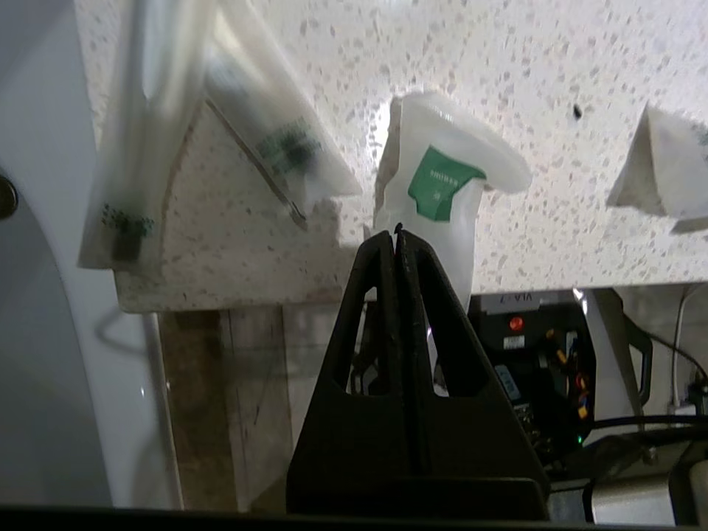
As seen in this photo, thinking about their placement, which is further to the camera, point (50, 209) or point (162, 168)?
point (50, 209)

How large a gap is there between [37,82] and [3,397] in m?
0.785

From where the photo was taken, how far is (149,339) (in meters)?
0.513

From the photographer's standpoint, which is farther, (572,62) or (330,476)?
(572,62)

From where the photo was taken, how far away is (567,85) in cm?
22.3

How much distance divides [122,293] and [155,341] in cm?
30.7

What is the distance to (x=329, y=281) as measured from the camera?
0.240m

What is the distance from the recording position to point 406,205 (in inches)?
7.83

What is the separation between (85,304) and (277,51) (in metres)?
0.382

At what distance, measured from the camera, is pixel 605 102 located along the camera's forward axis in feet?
0.741

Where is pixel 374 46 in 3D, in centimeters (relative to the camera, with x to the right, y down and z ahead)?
(0.9, -9.9, 21.5)

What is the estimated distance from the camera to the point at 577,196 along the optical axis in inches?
9.26

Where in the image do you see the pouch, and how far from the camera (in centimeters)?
[446, 184], 19.3 centimeters

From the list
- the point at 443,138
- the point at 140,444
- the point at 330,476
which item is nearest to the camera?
the point at 330,476

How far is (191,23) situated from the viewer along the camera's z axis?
19.2cm

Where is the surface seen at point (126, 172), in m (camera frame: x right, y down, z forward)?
(-0.097, -0.040, 0.205)

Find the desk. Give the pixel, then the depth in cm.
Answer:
[546,60], 22.0 cm

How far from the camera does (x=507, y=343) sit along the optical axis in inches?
36.95

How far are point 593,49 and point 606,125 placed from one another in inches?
1.38
